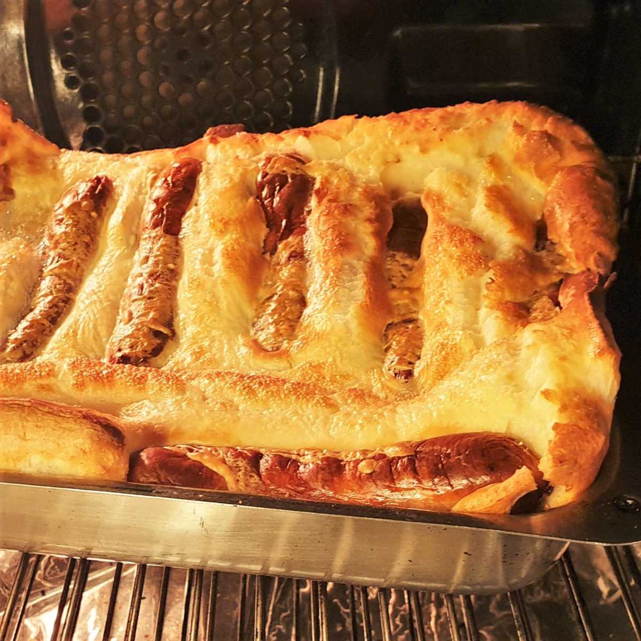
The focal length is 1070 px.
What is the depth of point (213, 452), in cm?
34.0
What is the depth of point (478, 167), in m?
0.41
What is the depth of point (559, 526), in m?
0.30
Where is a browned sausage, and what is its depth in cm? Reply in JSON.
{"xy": [346, 470], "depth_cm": 33.1}
